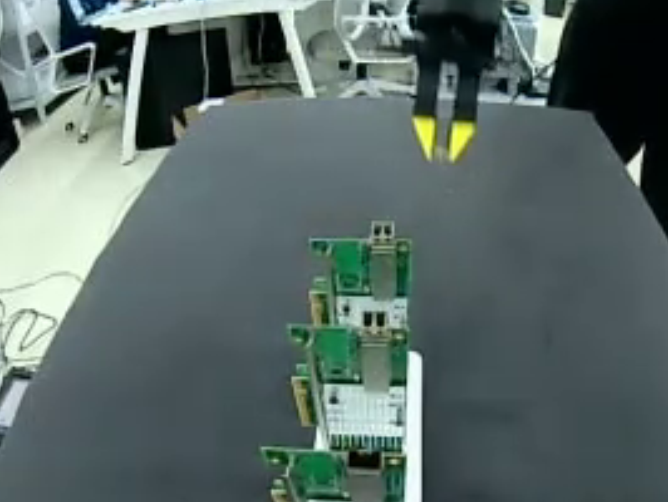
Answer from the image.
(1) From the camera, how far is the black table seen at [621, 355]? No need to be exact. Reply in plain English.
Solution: That's 0.41 m.
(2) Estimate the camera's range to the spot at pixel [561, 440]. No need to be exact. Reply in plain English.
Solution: Looks like 0.36 m.
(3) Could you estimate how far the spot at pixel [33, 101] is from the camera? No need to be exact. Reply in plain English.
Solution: Close to 3.43 m.
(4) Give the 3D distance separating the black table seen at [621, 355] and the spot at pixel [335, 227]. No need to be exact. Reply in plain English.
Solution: 0.33 m or so.
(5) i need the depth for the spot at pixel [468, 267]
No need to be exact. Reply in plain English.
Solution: Roughly 0.53 m.
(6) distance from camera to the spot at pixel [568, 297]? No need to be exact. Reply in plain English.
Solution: I'd estimate 0.48 m.
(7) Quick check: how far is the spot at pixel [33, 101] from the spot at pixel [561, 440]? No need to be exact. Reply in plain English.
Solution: approx 4.14 m
